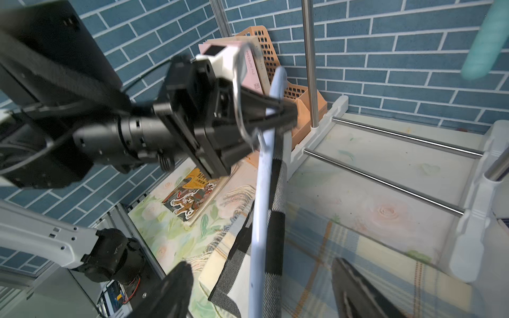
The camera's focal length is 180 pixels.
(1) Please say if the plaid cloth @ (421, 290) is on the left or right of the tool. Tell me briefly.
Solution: My answer: right.
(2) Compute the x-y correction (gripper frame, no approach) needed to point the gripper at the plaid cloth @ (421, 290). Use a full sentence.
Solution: The gripper should go 26.7 centimetres to the right and 21.4 centimetres down.
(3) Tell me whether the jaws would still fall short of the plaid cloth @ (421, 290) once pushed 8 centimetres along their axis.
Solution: Yes
